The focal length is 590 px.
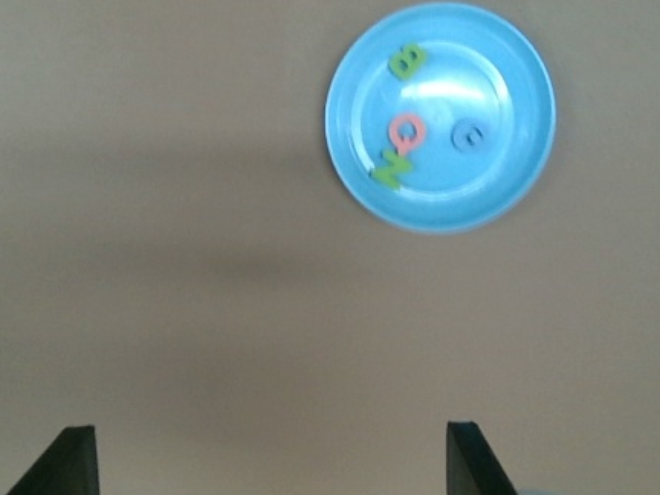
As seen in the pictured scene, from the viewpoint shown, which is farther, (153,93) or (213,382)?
(213,382)

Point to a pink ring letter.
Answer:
(410, 130)

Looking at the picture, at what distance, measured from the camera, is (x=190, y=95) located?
1.806ft

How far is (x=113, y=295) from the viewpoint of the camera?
607 mm

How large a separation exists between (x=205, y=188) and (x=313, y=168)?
10.8 cm

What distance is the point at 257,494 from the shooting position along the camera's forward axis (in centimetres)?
64.8

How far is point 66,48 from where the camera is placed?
0.549 meters

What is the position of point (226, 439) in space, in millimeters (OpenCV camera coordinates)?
(-110, 203, 635)

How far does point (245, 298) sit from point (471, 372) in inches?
9.26

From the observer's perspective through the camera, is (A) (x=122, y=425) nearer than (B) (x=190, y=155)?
No

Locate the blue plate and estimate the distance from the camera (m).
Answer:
[489, 176], 0.538 m

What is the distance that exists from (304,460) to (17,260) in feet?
1.205

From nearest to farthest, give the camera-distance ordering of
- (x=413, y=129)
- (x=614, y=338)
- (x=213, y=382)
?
(x=413, y=129) → (x=614, y=338) → (x=213, y=382)

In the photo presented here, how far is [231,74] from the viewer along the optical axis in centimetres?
54.2

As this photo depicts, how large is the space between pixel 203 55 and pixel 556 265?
1.259 feet

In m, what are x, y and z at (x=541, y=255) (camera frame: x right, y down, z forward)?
(0.197, 0.007, 0.559)

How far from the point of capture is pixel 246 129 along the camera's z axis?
55.4 cm

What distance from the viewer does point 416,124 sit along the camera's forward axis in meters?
0.532

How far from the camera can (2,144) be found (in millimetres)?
577
